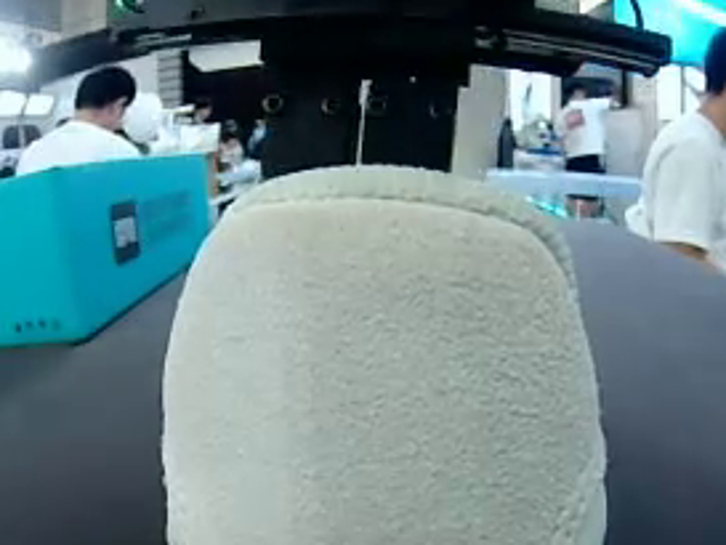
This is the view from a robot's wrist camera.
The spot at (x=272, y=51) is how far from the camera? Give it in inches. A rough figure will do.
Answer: 5 in.
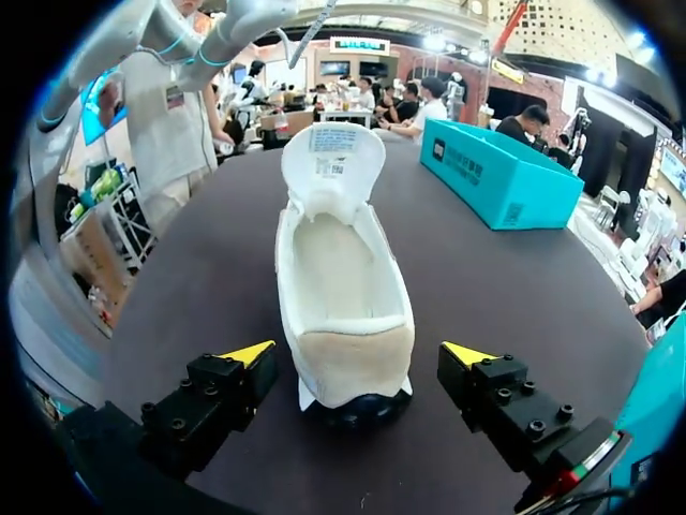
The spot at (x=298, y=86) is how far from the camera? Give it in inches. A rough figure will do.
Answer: 180 in.
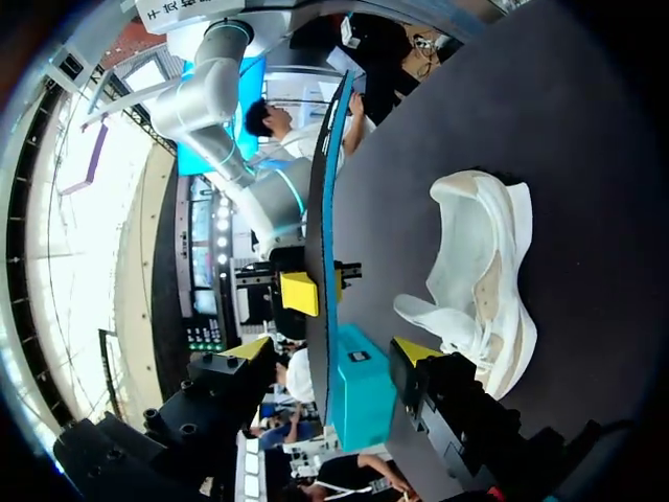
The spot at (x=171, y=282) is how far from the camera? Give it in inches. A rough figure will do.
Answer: 203 in.
